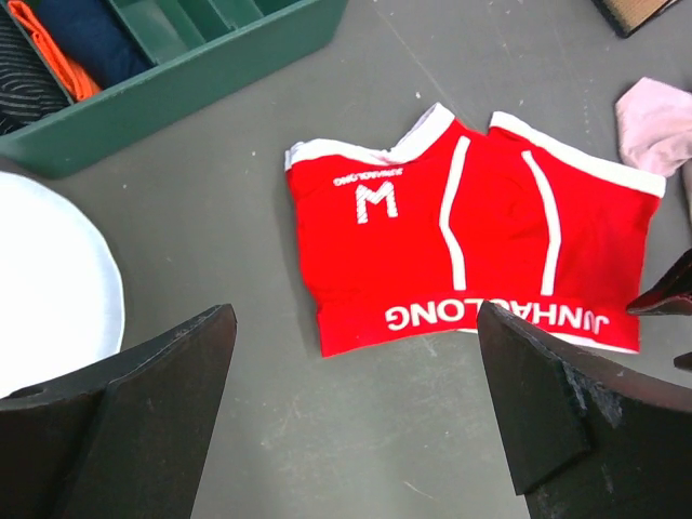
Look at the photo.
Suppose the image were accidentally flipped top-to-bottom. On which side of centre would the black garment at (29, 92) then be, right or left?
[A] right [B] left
[B] left
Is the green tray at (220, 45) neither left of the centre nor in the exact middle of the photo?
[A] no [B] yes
[A] no
